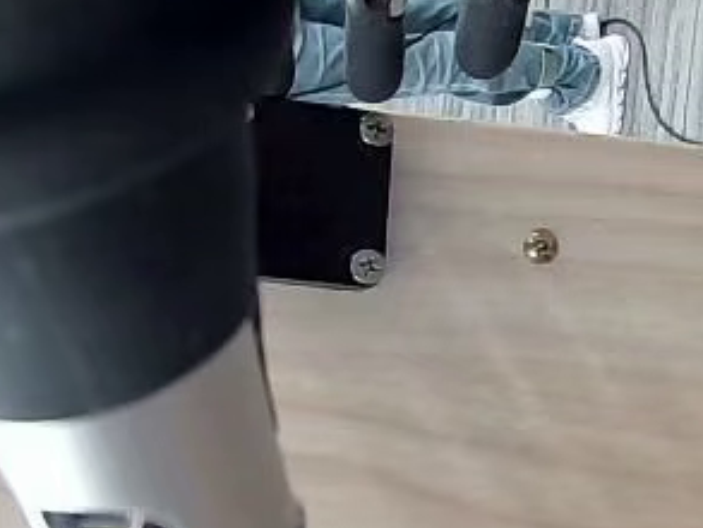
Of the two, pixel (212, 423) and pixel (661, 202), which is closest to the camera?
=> That would be pixel (212, 423).
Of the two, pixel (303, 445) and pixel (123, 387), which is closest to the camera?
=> That would be pixel (123, 387).
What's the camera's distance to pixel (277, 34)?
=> Close to 5.9 cm.
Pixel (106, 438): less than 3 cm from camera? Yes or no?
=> No
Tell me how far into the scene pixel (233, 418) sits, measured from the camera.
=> Its depth is about 6.3 cm.
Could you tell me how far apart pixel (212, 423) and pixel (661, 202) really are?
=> Straight line: 16.7 cm.
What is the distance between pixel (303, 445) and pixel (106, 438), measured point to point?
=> Around 12.4 cm, point to point.
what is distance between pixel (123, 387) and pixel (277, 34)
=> Somewhere around 3.1 cm.
